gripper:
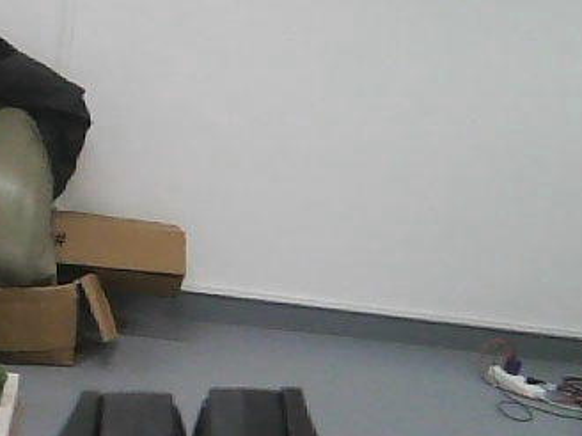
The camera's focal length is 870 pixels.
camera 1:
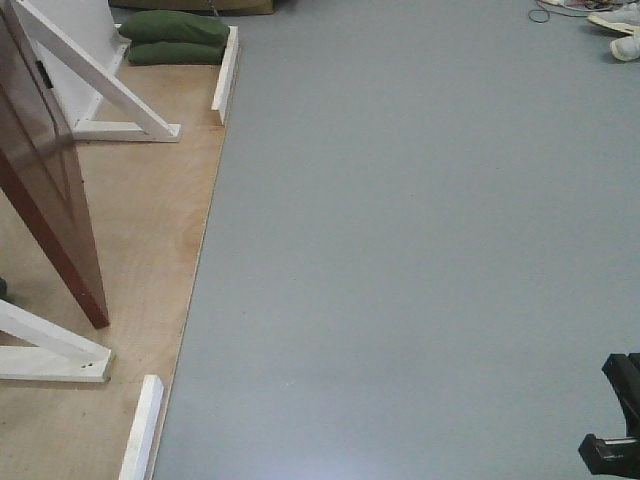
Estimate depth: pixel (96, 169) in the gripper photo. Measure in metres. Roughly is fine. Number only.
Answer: 2.9
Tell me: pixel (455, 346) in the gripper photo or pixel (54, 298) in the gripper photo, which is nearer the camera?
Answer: pixel (54, 298) in the gripper photo
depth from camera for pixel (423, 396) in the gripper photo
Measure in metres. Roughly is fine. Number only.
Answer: 2.8
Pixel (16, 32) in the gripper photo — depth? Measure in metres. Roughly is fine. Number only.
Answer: 2.8
